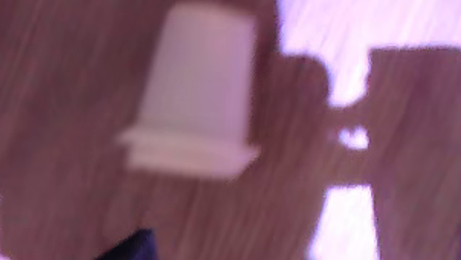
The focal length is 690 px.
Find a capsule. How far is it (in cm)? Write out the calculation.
Pixel: (193, 94)
Opposite edges: (185, 175), (204, 4)
Size in pixels = √((204 - 185)² + (175 - 4)²) = 172 px
True size ≈ 5.2 cm
Depth = focal length · true size / size in pixels = 690 · 5.2 / 172 = 20.9 cm
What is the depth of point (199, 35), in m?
0.20
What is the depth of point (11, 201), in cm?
21.0
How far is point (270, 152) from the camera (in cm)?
20.6
